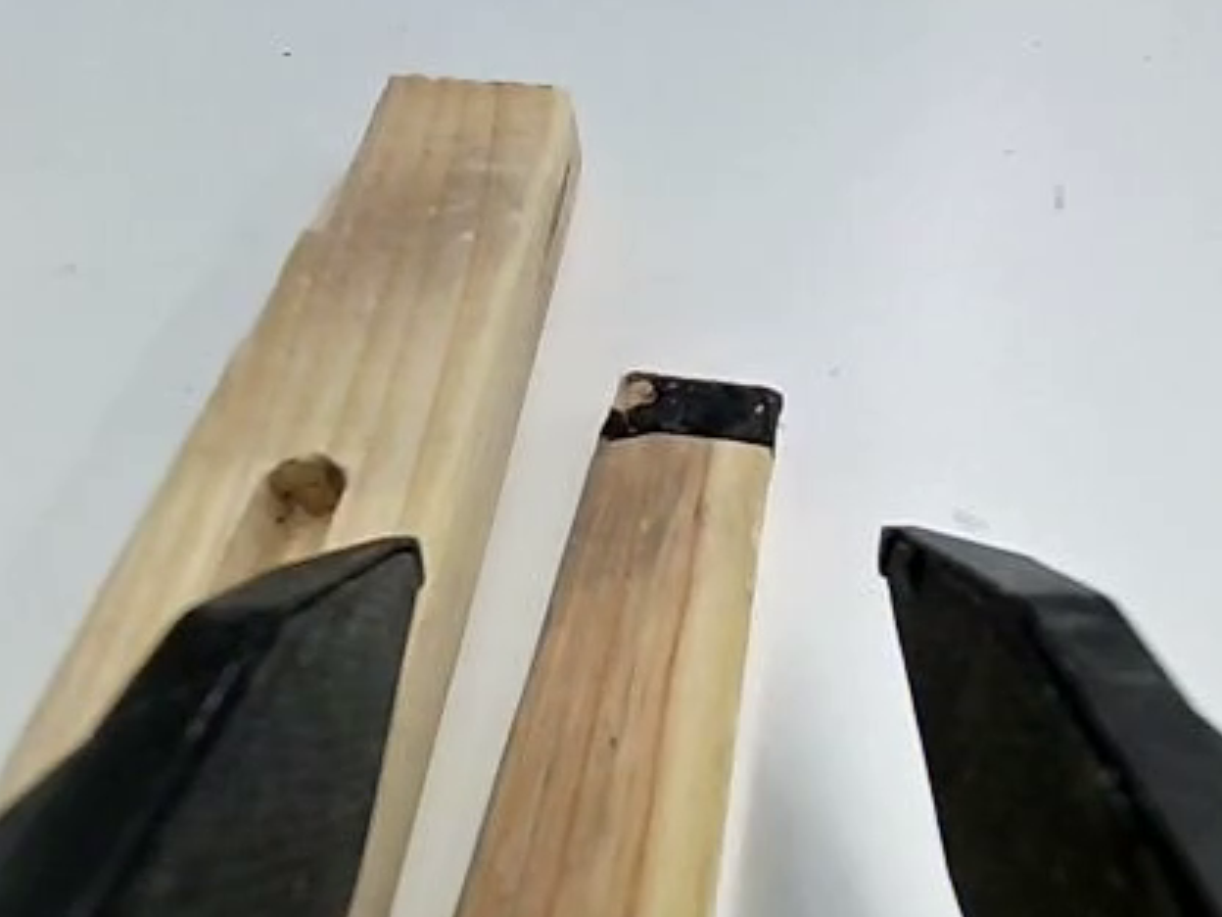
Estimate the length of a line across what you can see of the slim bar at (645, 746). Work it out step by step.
True size ≈ 2.6 cm
Endpoints: (511, 726), (731, 760)
Size in pixels = √((731 − 511)² + (760 − 726)²) = 223 px
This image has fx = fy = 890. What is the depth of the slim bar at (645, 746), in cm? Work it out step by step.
Depth = focal length × true size ÷ size in pixels = 890 × 2.6 ÷ 223 = 10.4 cm
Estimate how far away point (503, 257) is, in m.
0.140
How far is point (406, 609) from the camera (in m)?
0.096
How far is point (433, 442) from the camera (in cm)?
11.8
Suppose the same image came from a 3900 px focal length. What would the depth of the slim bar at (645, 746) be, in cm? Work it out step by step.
Depth = focal length × true size ÷ size in pixels = 3900 × 2.6 ÷ 223 = 45.5 cm
